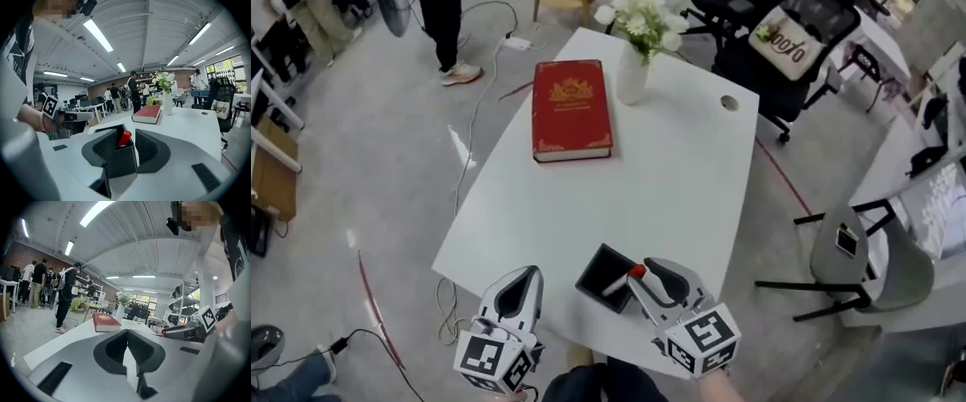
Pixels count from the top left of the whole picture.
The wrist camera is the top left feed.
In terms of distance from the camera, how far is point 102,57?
2341mm

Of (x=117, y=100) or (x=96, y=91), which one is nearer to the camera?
(x=117, y=100)

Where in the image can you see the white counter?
[188, 121]

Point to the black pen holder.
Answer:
(119,160)

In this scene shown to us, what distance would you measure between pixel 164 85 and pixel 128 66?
4.027m

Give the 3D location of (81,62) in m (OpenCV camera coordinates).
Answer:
(-2.161, -1.815, 2.197)

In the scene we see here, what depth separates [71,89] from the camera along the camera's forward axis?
3930 mm

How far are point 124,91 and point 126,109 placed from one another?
1.124 metres

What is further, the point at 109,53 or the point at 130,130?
the point at 109,53

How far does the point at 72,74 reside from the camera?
272.0 cm

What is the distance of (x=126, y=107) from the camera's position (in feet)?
12.164

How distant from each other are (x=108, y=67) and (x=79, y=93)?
3757 millimetres

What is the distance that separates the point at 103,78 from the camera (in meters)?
4.547

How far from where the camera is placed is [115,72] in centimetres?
407.9

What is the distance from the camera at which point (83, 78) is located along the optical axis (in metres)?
3.378

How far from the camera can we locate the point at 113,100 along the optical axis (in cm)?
317.7

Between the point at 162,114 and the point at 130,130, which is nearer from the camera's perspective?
the point at 130,130

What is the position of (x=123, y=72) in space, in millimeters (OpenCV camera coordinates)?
(-145, -2142, 4433)

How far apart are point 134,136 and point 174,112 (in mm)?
404
